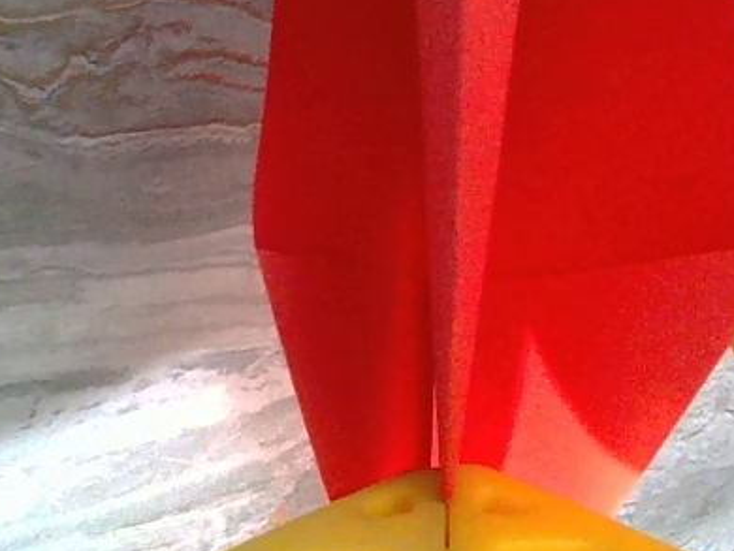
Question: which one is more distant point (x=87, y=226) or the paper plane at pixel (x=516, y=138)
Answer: Point (x=87, y=226) is farther.

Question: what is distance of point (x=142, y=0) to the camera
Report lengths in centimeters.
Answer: Around 10.3 centimeters.

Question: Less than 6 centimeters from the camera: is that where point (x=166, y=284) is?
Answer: No

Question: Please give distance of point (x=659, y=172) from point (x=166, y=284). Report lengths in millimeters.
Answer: Estimated: 74 millimeters.

